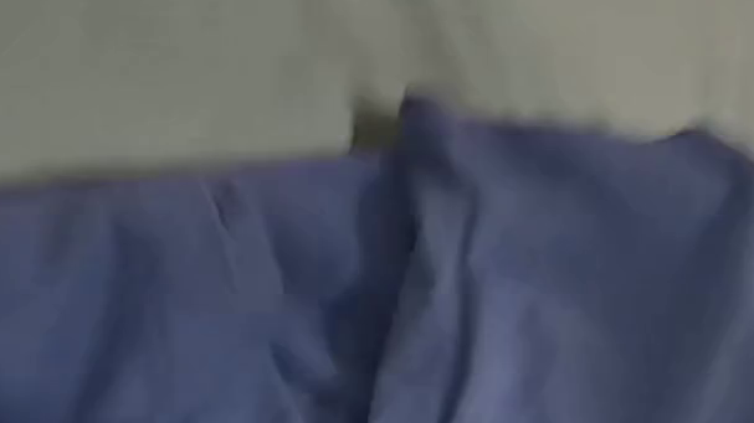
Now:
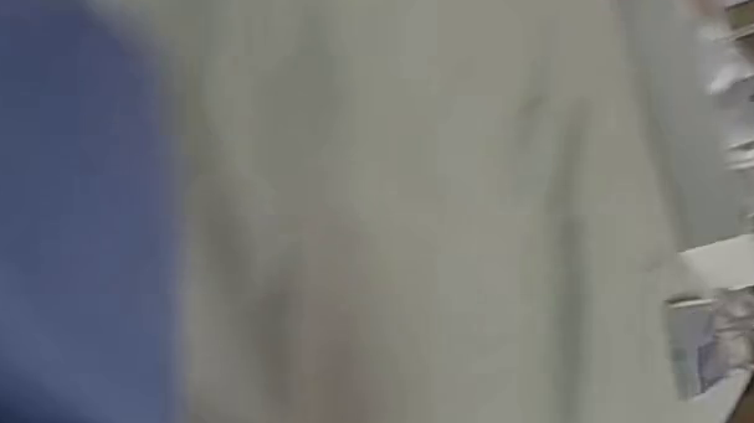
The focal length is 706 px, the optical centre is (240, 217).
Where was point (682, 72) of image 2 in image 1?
out of view
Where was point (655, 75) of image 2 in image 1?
out of view
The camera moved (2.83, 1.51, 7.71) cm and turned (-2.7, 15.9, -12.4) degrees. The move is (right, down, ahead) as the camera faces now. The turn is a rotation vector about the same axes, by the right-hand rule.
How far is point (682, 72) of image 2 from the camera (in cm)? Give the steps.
Same point in image 1: out of view, so can't triangulate
Depth by eye ~ 56.6 cm
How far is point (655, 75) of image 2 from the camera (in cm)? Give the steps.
Same point in image 1: out of view, so can't triangulate
Depth by eye ~ 58.1 cm
